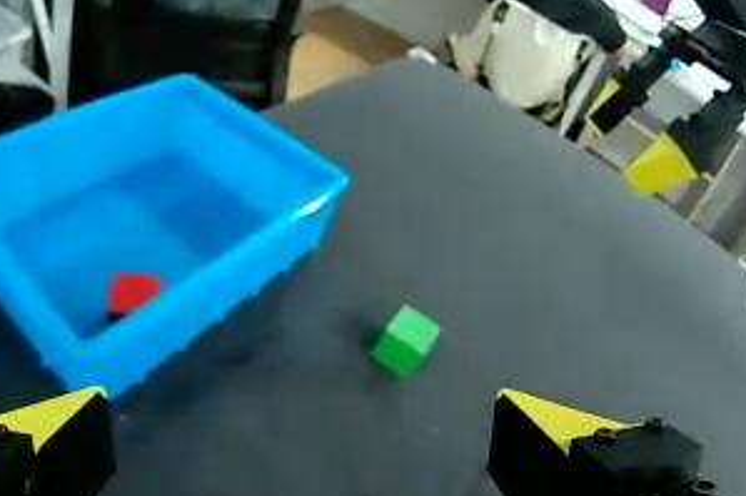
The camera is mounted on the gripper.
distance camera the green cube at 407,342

32.2 cm

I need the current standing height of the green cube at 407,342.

2.8 cm

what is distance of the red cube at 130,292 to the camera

28.9 cm

